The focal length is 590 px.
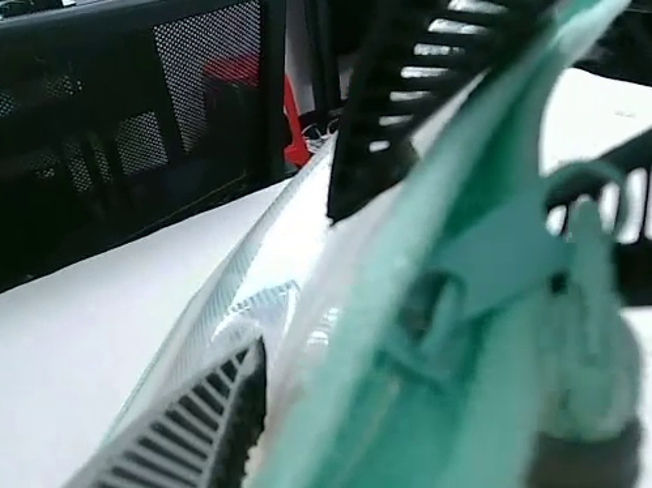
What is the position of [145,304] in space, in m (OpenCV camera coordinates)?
(-0.144, 0.048, 0.466)

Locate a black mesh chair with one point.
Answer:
(86, 125)

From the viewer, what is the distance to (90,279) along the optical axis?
509 millimetres

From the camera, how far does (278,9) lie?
570 millimetres

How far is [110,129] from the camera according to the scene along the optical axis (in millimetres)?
566

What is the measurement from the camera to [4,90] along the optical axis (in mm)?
473

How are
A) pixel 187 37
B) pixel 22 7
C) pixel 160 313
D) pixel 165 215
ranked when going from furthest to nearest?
1. pixel 22 7
2. pixel 165 215
3. pixel 187 37
4. pixel 160 313

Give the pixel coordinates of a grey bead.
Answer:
[582, 479]

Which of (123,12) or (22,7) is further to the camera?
(22,7)

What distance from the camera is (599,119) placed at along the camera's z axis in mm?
674

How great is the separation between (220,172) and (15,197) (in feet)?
0.726

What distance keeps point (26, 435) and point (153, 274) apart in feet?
0.578

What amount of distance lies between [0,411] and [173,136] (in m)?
0.328

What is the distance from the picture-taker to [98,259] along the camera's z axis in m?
0.539

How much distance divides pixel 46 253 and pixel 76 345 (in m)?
0.230

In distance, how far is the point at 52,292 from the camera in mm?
497

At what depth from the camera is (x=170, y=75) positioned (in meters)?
0.556

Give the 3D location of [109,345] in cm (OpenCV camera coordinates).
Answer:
(-15.8, 7.4, 42.6)
